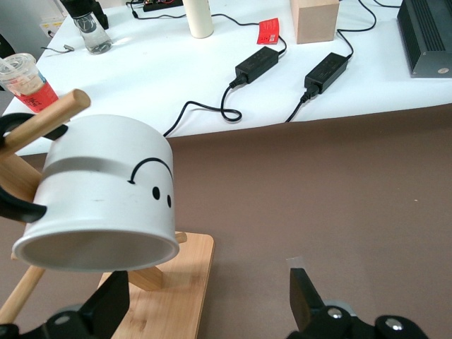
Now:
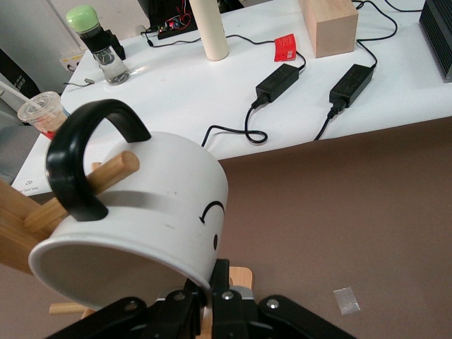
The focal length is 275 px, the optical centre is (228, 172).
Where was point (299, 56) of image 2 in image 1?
[280, 40]
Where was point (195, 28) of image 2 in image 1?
[181, 4]
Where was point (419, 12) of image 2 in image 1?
[398, 8]
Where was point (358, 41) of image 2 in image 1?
[338, 31]
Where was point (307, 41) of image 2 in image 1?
[291, 26]
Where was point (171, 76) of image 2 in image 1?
[154, 50]
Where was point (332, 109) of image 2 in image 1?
[305, 93]
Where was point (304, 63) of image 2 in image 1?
[284, 47]
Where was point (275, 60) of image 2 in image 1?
[258, 42]
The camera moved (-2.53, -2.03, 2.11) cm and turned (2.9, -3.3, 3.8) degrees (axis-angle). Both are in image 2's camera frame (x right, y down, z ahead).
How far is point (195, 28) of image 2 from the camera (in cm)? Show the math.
In image 1: (181, 4)
Lens distortion: small
Without the rotation = (181, 4) rotated by (-2.9, 3.3, -3.8) degrees = (188, 27)
Disparity in x = 188 - 195 = -7 px, too small to triangulate
Depth by eye ≈ 94.0 cm
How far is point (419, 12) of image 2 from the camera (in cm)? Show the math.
In image 1: (398, 8)
Lens distortion: small
Without the rotation = (398, 8) rotated by (-2.9, 3.3, -3.8) degrees = (404, 9)
Disparity in x = 404 - 419 = -15 px
Pixels from centre = 404 - 228 = 176 px
Depth = (focal length × move right - pixels from centre × move ahead) / disparity = (275 × (-2.53) - 176 × 2.11) / (-15) = (-695.75 - 371.36) / (-15) = -1067.11 / (-15) = 71.1 cm
